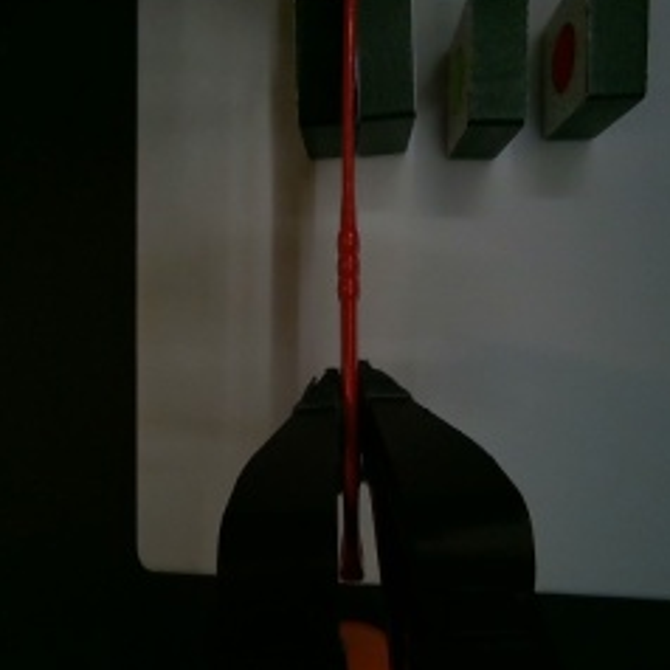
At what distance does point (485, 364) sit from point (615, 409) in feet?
0.17

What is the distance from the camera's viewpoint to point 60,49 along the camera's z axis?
0.570 feet

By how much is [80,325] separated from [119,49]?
8.4 cm

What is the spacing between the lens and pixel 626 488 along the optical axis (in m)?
0.17

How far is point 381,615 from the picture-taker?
179 millimetres

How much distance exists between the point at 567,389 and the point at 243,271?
0.431 ft

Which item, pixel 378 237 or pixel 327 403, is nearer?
pixel 327 403

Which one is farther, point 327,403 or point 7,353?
point 7,353

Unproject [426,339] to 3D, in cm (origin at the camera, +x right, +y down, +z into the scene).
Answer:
(3.6, 0.1, 17.2)

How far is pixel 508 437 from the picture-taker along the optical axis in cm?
17.3

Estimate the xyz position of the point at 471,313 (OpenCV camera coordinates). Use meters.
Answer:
(0.053, -0.006, 0.171)

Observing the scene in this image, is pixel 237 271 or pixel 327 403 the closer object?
pixel 327 403

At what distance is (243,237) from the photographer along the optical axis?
0.570ft

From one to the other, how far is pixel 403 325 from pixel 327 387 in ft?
0.19

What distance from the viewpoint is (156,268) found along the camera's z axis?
0.18m

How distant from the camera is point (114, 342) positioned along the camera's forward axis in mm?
178

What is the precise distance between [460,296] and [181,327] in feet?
0.36

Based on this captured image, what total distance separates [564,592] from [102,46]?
0.25 meters

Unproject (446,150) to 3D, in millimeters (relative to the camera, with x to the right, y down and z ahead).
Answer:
(42, -53, 168)

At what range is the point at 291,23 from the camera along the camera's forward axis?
16.9 centimetres

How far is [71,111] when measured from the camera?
0.573 ft
